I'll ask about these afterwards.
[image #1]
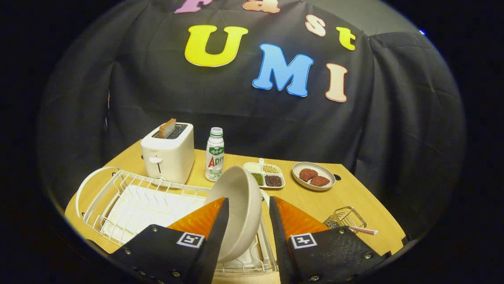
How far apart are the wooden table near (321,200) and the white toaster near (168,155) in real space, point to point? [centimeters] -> The estimated distance from the white toaster near (168,155) to the wooden table near (321,200) is 50cm.
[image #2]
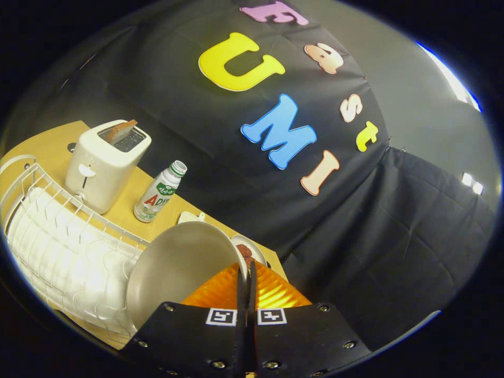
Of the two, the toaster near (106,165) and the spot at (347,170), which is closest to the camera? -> The nearer to the camera, of the toaster near (106,165) and the spot at (347,170), is the toaster near (106,165).
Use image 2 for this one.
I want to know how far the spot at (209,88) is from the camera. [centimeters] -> Along the camera's viewing axis, the spot at (209,88) is 57cm out.
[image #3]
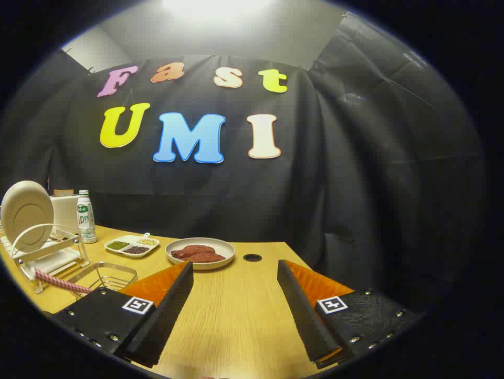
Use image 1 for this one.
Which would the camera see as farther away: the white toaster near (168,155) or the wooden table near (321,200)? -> Of the white toaster near (168,155) and the wooden table near (321,200), the one farther from the camera is the wooden table.
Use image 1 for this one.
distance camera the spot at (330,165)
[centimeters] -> Along the camera's viewing axis, the spot at (330,165) is 72cm out.
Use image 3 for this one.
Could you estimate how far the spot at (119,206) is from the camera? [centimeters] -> Measured from the camera, the spot at (119,206) is 68cm away.
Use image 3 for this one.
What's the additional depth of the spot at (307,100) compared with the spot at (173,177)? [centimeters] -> Depth-wise, the spot at (307,100) exceeds the spot at (173,177) by 15cm.
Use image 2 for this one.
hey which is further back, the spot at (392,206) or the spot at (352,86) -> Of the spot at (392,206) and the spot at (352,86), the camera is farther from the spot at (392,206).
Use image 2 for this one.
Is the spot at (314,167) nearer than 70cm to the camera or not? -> No.
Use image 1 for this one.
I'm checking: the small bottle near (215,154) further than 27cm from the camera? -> Yes.
